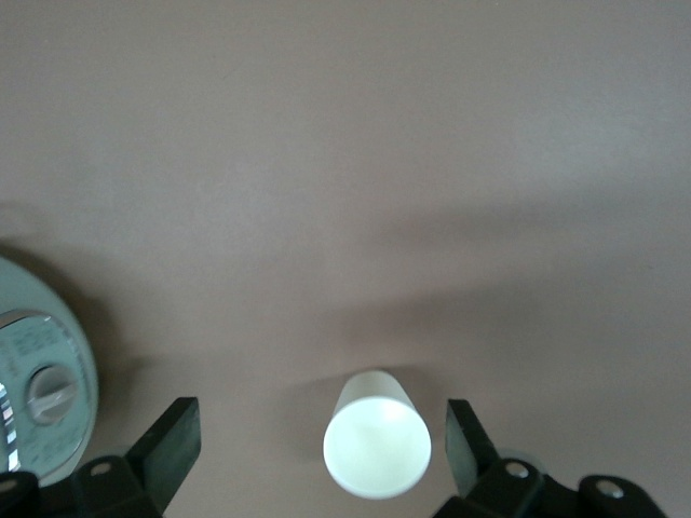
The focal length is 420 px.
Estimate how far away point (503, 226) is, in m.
0.365
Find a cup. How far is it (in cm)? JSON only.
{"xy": [378, 447], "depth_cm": 30.0}
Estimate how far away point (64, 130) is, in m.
0.358
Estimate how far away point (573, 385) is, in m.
0.381
